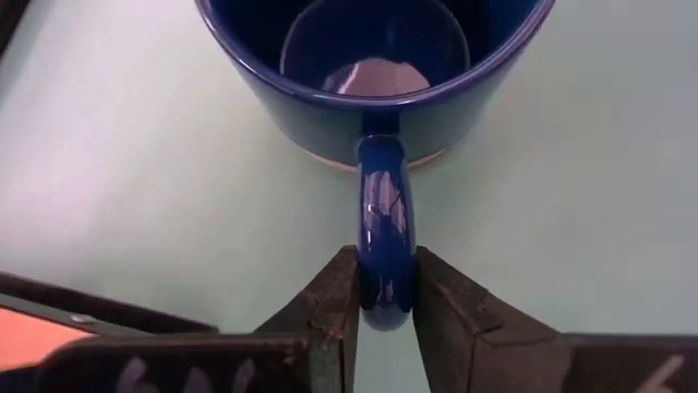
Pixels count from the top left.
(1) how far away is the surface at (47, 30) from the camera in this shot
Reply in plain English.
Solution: From the lens, the surface at (47, 30) is about 0.222 m away.
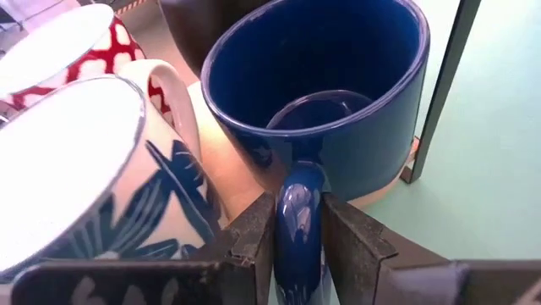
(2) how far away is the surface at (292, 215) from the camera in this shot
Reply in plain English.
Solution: From the lens, the surface at (292, 215) is about 0.089 m away.
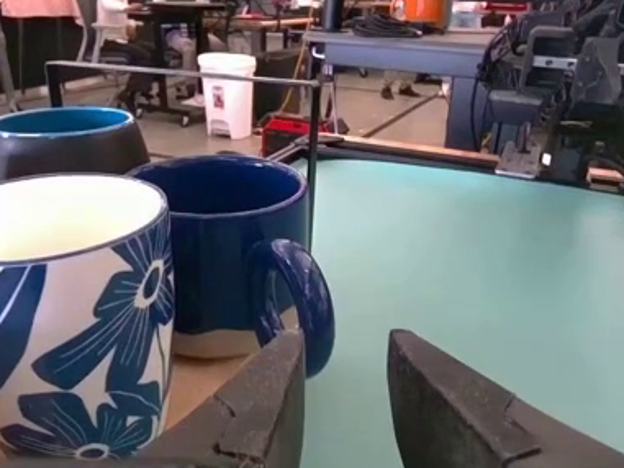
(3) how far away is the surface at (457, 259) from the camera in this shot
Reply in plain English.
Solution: From the lens, the surface at (457, 259) is about 0.503 m away.
